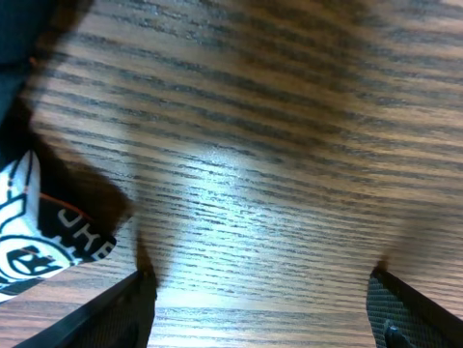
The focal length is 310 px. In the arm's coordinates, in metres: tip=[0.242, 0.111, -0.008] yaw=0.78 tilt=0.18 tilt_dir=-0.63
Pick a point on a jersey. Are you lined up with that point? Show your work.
Jersey: pixel (13, 222)
Where the gripper would land: (259, 281)
Gap right in the image ≈ -0.053 m
Gap up in the image ≈ 0.036 m
Image right, in the arm's axes = (cos(yaw), sin(yaw)) = (cos(0.78), sin(0.78)) = (0.711, 0.703)
Image up, in the arm's axes = (-sin(yaw), cos(yaw)) = (-0.703, 0.711)
Move = gap right × image right + gap up × image up = -0.053 × (0.711, 0.703) + 0.036 × (-0.703, 0.711) = (-0.063, -0.012) m
New position = tip + move = (0.242, 0.111) + (-0.063, -0.012) = (0.179, 0.099) m
Length of the move = √((-0.063)² + (-0.012)²) = 0.064 m
Lined up (within 0.02 m)? 0.064 ≥ 0.02, so no
